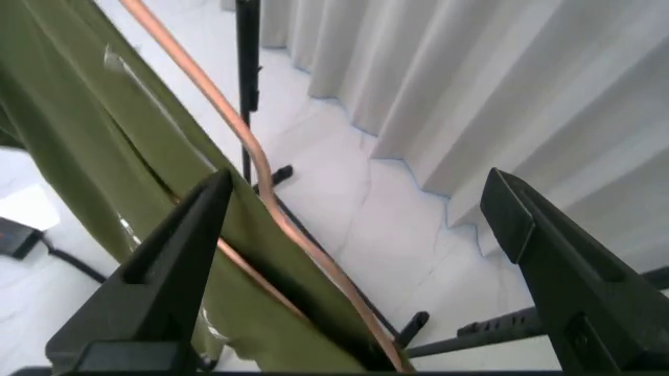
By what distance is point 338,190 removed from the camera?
131.4 centimetres

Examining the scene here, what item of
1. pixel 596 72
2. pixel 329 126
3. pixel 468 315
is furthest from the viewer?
pixel 329 126

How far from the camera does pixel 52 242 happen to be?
3.260ft

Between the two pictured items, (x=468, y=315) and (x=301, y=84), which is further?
(x=301, y=84)

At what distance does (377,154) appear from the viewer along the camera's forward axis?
4.620 feet

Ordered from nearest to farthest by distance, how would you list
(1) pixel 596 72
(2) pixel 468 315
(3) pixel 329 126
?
1. (1) pixel 596 72
2. (2) pixel 468 315
3. (3) pixel 329 126

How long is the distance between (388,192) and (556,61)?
705mm

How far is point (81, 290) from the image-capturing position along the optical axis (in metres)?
0.944

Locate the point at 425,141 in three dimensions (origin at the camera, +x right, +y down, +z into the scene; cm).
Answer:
(35.4, -16.8, 127.7)

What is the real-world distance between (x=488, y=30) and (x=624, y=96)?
0.356 meters

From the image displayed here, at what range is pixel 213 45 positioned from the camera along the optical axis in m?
1.605

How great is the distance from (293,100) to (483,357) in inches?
48.10

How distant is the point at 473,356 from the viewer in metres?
1.083

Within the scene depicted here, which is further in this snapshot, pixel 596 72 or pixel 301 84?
pixel 301 84

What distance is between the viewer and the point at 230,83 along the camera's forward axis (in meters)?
1.501

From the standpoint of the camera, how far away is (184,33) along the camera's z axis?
5.301ft

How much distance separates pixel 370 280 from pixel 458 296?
0.321 m

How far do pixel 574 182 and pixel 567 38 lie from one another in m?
0.377

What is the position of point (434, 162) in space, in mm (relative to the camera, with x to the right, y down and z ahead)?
(379, -87, 1255)

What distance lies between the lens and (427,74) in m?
1.085

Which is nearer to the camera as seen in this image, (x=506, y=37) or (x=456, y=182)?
(x=506, y=37)

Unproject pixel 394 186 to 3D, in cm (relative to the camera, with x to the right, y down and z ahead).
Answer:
(25.3, 0.2, 137.1)

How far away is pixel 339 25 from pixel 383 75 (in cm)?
24.3
